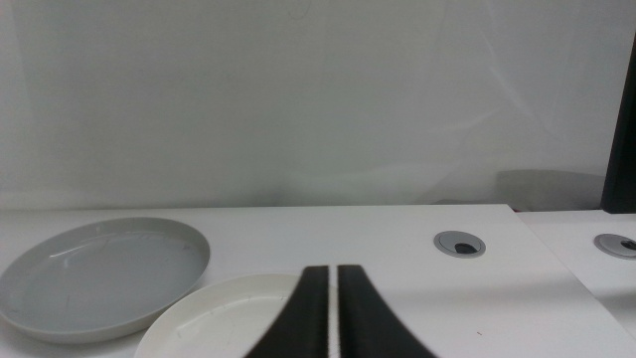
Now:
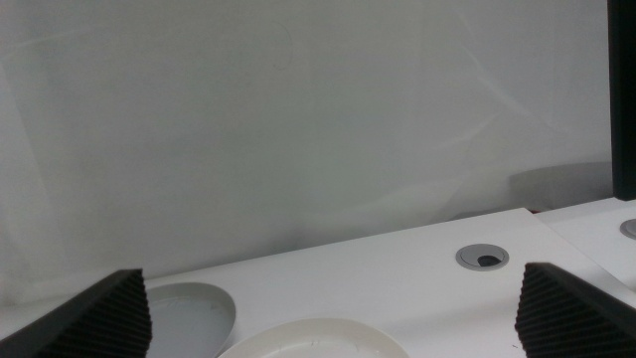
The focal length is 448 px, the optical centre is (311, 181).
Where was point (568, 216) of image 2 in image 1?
[547, 220]
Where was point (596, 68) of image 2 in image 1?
[606, 80]
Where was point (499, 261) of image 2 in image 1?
[475, 250]
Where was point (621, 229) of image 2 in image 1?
[595, 241]
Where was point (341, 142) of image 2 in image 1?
[342, 107]
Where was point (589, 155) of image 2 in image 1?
[578, 166]
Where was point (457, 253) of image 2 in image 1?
[436, 236]
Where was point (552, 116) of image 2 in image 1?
[552, 120]
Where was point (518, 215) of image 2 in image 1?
[500, 211]
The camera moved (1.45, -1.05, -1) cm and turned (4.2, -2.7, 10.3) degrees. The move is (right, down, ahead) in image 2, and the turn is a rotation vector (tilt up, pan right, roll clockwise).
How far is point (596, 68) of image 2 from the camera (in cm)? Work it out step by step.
Match in image 1: (606, 80)
Lens distortion: small
With the camera's turn undone = (606, 80) rotated by (-4.2, 2.7, -10.3) degrees = (611, 58)
Shift in x = 611 - 596 = 15 px
Pixels from centre = 611 - 311 = 300 px
Depth = (focal length * move right - pixels from centre * move ahead) / shift = (448 * 1.45 - 300 * (-1)) / 15 = (649.6 - (-300)) / 15 = 949.6 / 15 = 63.3 cm
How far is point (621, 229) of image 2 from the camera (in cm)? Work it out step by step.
Match in image 1: (595, 241)
Lens distortion: small
With the camera's turn undone = (595, 241) rotated by (-4.2, 2.7, -10.3) degrees = (638, 221)
Shift in x = 638 - 621 = 17 px
Pixels from centre = 638 - 311 = 327 px
Depth = (focal length * move right - pixels from centre * move ahead) / shift = (448 * 1.45 - 327 * (-1)) / 17 = (649.6 - (-327)) / 17 = 976.6 / 17 = 57.4 cm
